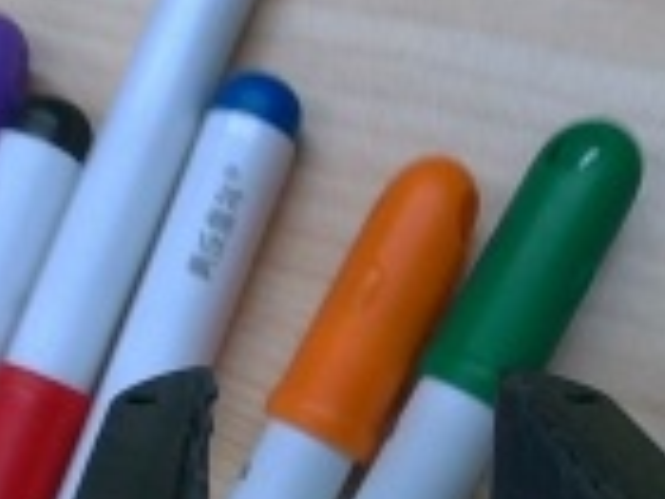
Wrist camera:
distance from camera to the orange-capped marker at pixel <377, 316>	15.3 centimeters
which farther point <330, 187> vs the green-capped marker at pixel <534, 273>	point <330, 187>
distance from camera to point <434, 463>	14.7 centimeters
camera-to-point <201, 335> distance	15.8 centimeters
